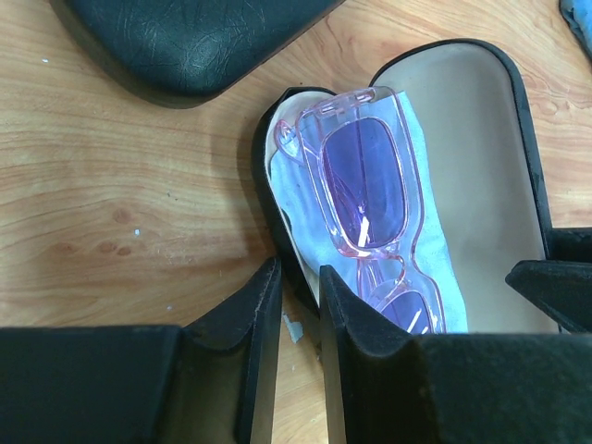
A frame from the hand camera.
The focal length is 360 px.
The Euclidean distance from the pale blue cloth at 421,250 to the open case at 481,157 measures 1.7 inches.
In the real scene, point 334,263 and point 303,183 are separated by 1.3 inches, point to point.
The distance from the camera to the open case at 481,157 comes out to 5.6 inches.
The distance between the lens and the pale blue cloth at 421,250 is 5.9 inches.
